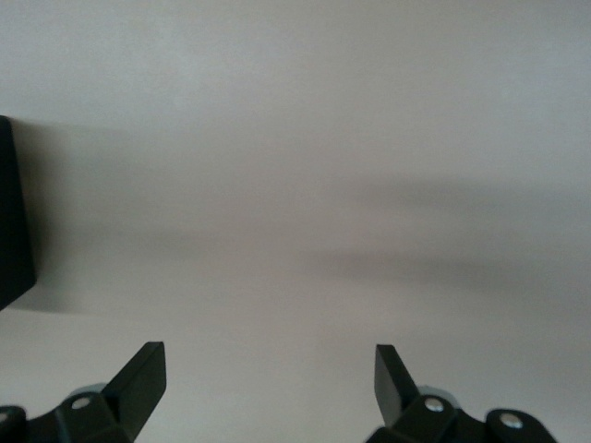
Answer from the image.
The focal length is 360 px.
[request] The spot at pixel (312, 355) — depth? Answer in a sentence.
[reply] The distance from the camera to the spot at pixel (312, 355) is 47.2 centimeters.
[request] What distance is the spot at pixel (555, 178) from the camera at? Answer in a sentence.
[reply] The spot at pixel (555, 178) lies at roughly 38.6 centimeters from the camera.
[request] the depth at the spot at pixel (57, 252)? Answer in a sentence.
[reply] The spot at pixel (57, 252) has a depth from the camera of 45.2 centimeters.
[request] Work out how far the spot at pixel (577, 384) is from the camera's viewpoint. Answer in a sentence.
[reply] Judging by eye, the spot at pixel (577, 384) is 45.8 centimeters from the camera.
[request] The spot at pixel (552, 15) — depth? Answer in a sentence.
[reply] Relative to the camera, the spot at pixel (552, 15) sits at a depth of 34.3 centimeters.
